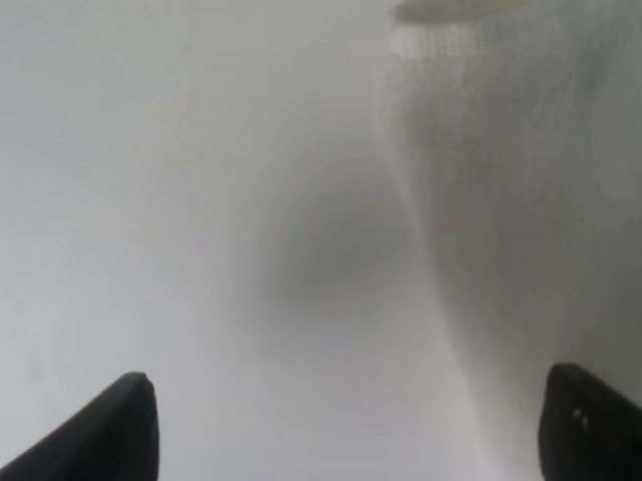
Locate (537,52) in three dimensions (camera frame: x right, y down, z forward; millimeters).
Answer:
(44, -38, 126)

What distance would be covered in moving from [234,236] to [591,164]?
8.3 centimetres

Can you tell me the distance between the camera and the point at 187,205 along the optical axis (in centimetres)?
14.9

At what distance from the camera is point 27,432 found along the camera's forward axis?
160 mm

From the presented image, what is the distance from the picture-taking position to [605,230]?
13.5cm

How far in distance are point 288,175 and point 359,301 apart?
35 mm

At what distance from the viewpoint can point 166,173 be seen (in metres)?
0.148

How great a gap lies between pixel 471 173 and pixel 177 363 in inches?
3.39

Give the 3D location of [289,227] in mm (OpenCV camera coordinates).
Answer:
(-7, -2, 149)

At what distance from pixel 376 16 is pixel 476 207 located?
4.8 centimetres

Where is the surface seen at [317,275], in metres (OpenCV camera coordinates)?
(-0.001, 0.009, 0.150)

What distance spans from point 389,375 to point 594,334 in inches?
1.91

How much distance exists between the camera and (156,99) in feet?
0.476

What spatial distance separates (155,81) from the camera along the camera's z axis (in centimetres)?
14.4

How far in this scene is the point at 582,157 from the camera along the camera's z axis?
0.132 metres

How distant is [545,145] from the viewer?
5.18 inches

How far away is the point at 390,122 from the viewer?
139 mm

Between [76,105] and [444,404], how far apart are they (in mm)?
116
